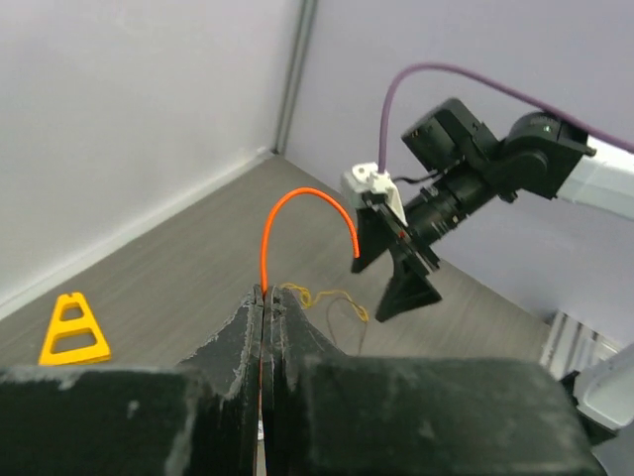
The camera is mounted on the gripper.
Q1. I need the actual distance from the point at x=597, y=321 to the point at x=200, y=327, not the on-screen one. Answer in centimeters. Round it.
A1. 76 cm.

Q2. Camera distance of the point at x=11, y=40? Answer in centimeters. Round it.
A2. 46 cm.

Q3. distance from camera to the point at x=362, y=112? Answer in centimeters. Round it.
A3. 93 cm.

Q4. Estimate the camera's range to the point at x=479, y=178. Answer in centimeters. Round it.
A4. 48 cm.

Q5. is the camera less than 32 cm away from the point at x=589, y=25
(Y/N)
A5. N.

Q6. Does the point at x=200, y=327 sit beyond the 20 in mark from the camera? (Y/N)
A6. Y.

